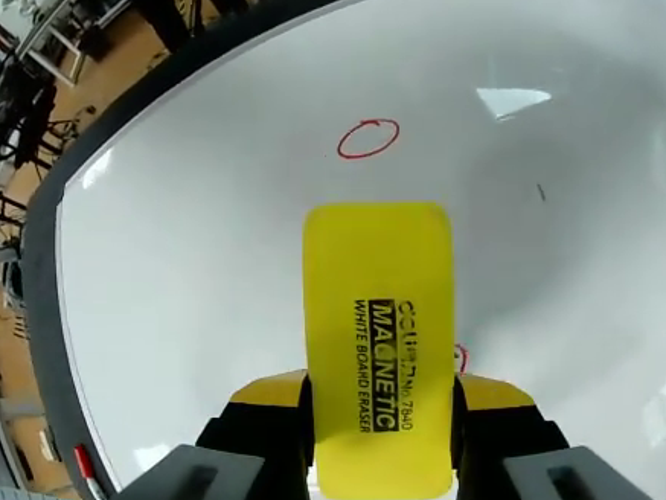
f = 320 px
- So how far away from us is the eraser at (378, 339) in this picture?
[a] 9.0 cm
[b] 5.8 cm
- [a]
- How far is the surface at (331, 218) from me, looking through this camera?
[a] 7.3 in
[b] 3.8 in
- [b]
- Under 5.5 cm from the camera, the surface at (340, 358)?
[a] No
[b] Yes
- [a]
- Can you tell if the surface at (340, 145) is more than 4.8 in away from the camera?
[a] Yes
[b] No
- [a]
